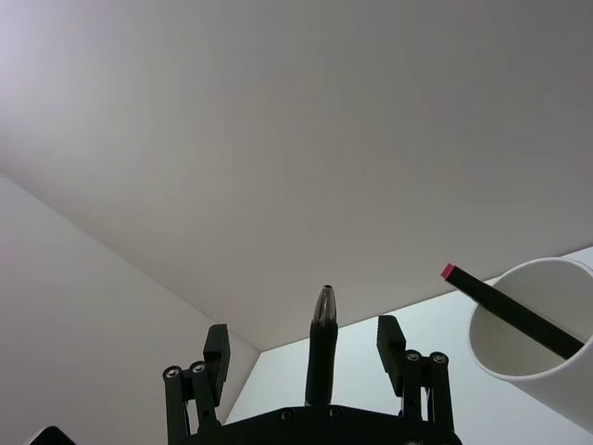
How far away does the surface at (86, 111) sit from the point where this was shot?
52.0 centimeters
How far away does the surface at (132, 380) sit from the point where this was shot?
77.9 centimeters
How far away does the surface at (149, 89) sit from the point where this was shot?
43.9 centimeters
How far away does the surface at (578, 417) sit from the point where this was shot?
21.8 centimeters
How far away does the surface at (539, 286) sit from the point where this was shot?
25.3 centimeters
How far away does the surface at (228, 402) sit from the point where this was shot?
84.5 centimeters
